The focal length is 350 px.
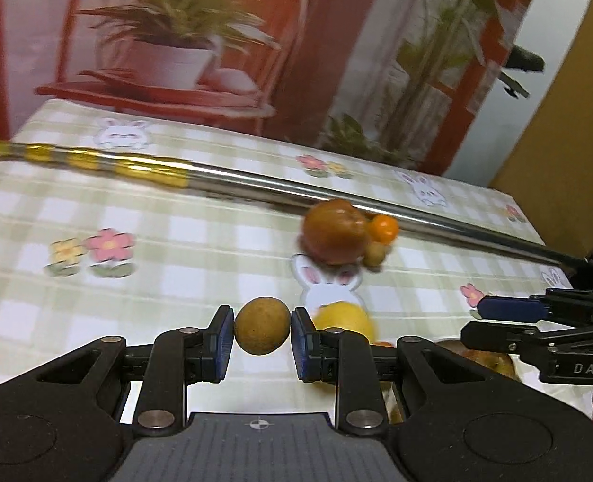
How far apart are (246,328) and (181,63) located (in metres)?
0.53

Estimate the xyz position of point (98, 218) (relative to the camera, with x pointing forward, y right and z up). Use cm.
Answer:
(28.1, -17.6, 1.9)

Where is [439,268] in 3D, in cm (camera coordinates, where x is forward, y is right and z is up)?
(39.9, 17.1, -3.4)

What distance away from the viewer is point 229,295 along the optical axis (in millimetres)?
279

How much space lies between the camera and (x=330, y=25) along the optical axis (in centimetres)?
52.7

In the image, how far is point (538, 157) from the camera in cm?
61.0

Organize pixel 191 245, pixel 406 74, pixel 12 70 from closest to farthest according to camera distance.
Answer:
pixel 191 245, pixel 12 70, pixel 406 74

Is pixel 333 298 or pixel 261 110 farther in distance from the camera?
pixel 261 110

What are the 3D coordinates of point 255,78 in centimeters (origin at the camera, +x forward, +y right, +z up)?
(57.5, -6.7, 28.5)

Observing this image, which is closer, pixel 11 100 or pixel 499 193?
pixel 11 100

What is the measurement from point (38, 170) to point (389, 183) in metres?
0.46

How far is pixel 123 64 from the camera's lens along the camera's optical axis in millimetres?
484

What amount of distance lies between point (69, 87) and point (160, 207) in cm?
38.1

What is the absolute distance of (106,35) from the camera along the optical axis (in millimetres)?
436

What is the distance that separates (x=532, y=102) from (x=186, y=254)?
3.646ft

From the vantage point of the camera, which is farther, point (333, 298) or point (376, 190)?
point (376, 190)

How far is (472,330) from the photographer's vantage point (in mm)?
223

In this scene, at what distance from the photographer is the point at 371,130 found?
2.343ft

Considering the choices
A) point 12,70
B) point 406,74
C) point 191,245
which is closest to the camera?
point 191,245

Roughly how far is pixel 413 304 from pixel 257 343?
25.5 cm

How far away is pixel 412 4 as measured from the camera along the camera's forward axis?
51.6cm

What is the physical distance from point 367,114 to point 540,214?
439mm

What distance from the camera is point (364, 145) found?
29.09 inches
